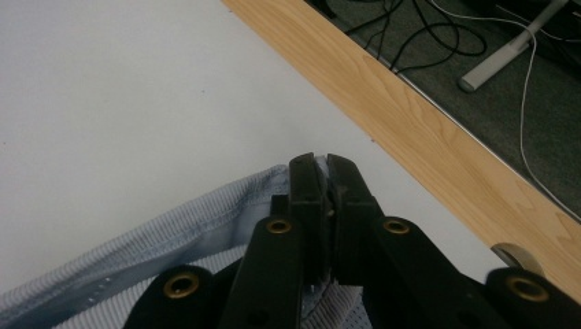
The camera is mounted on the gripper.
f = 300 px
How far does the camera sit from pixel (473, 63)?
about 1.253 metres
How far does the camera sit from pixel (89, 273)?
about 0.176 metres
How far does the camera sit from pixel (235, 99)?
about 0.258 metres
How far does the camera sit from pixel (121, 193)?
about 0.210 metres
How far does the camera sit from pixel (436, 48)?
about 1.267 metres
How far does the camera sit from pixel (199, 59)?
about 0.274 metres
